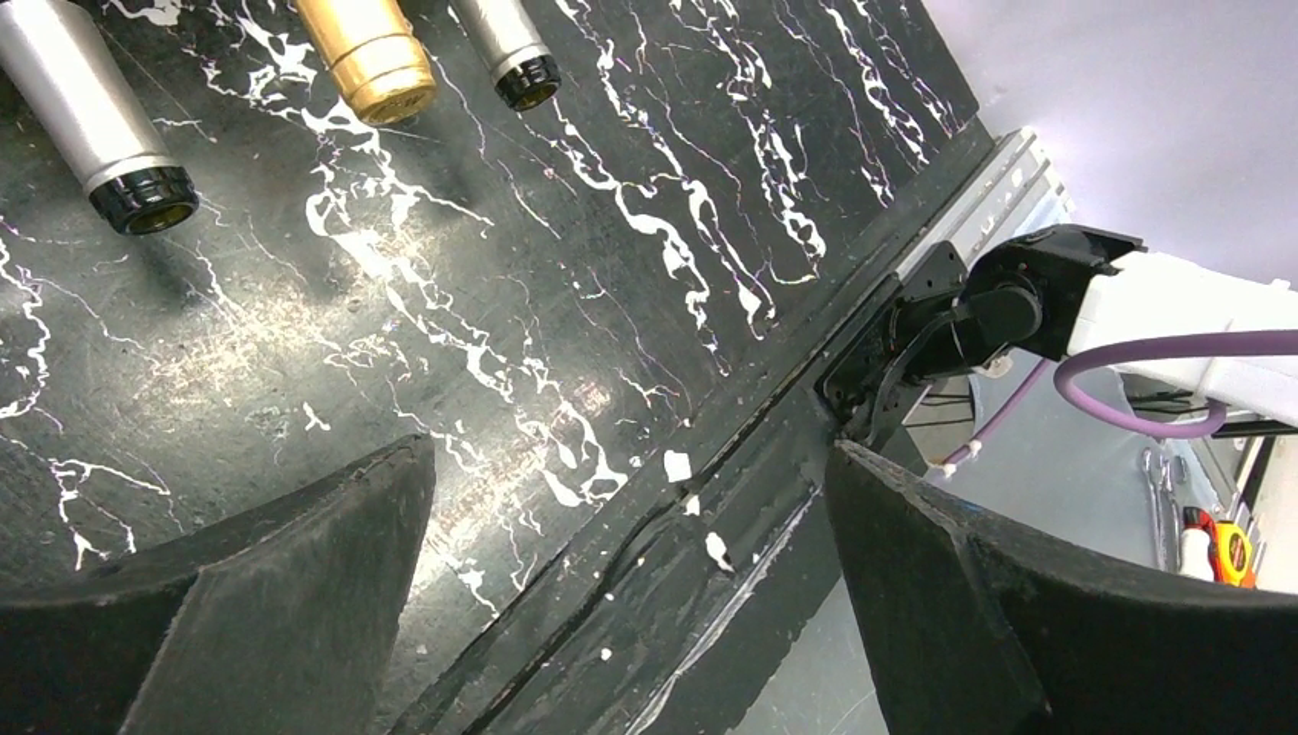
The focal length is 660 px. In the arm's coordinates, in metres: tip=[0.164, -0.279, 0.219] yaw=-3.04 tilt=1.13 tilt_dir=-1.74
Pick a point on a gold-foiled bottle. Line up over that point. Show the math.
Gold-foiled bottle: at (371, 52)
Where the gripper would land: (425, 474)
Gap right in the picture: about -0.055 m
Gap up in the picture: about 0.118 m
Picture right, in the arm's axes = (cos(yaw), sin(yaw)) = (cos(-3.04), sin(-3.04)) = (-0.995, -0.101)
Picture up, in the arm's axes = (-sin(yaw), cos(yaw)) = (0.101, -0.995)
Move = gap right * picture right + gap up * picture up = -0.055 * (-0.995, -0.101) + 0.118 * (0.101, -0.995) = (0.067, -0.112) m
New position = tip + move = (0.164, -0.279) + (0.067, -0.112) = (0.231, -0.391) m
Length of the move = sqrt(0.067^2 + (-0.112)^2) = 0.131 m
Lined up before moving (within 0.02 m)? 0.131 >= 0.02, so no
